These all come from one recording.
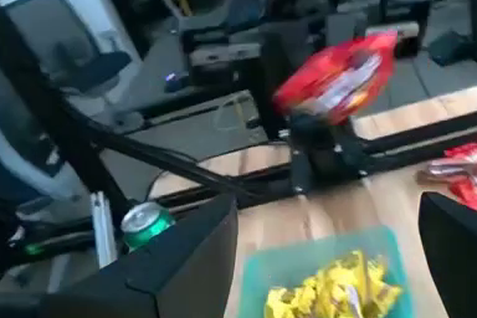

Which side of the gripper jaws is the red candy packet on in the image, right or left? right
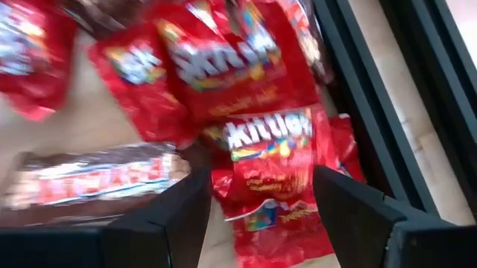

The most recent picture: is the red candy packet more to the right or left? left
